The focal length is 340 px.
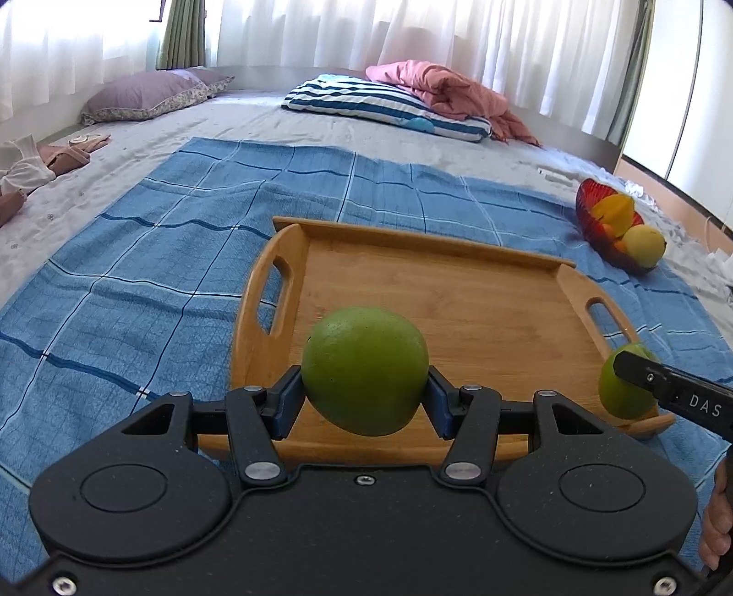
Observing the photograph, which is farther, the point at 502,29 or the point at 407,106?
the point at 502,29

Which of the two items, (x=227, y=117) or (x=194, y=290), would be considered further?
(x=227, y=117)

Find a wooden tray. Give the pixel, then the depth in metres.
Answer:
(458, 294), 0.325 metres

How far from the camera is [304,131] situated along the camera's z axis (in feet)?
2.591

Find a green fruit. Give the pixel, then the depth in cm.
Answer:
[365, 370], 12.5 cm

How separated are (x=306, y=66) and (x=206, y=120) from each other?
2.548 feet

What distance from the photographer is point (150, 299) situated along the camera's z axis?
0.255 m

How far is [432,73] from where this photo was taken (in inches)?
37.34

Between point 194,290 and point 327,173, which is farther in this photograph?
point 327,173

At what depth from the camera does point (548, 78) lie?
4.279 feet

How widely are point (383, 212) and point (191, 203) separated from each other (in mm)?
252

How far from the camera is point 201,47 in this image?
46.10 inches

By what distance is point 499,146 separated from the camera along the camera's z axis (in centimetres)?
107.5

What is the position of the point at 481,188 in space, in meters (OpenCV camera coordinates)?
(0.220, -0.190, 0.602)

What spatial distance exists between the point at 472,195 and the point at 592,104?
5.012 ft

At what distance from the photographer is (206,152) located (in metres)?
0.514

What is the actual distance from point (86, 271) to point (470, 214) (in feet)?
1.669

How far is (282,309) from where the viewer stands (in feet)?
0.854

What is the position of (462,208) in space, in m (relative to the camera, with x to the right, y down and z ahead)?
(0.152, -0.125, 0.507)
